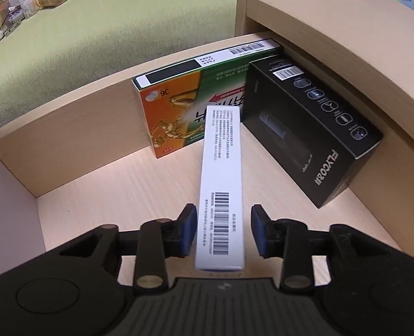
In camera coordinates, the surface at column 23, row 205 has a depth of 18.2 cm.
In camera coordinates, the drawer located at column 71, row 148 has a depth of 19.8 cm.
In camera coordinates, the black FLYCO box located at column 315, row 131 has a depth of 17.1 cm.
